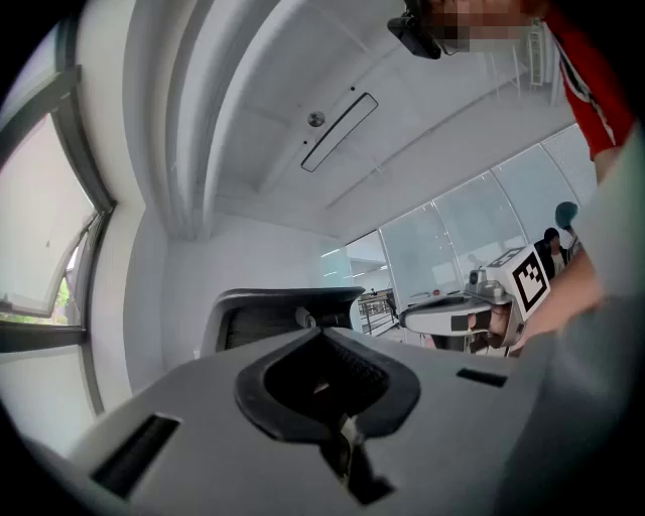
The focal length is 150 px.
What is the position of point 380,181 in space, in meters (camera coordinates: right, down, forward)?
(1.032, -1.322, 2.415)

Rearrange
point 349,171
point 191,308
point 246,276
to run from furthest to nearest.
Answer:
point 349,171
point 246,276
point 191,308

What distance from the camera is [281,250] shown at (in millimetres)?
2177

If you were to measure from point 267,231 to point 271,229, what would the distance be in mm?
74

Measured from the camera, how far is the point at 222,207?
5.605ft

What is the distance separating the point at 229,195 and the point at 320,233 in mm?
1648

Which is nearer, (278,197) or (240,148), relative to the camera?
(240,148)

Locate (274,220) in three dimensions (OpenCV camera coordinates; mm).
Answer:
(-714, -561, 2222)

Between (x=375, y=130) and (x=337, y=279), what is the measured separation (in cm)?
249.5

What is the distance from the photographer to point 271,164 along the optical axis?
1887 mm

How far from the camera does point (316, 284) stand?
2.445 m

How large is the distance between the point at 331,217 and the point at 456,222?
227.5 centimetres

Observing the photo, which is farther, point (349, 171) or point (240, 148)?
point (349, 171)

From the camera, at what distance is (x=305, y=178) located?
236.7cm

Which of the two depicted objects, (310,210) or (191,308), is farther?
(310,210)

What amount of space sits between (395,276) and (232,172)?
9.868ft

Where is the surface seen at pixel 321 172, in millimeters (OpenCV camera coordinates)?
(6, -1386, 2310)

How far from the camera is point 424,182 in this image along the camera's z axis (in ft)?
6.402

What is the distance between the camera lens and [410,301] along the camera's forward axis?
87.03 inches

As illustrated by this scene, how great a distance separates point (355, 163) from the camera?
7.256ft

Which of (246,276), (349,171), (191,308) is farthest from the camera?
(349,171)

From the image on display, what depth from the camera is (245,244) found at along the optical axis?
5.990 feet

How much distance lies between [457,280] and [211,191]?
3009 millimetres
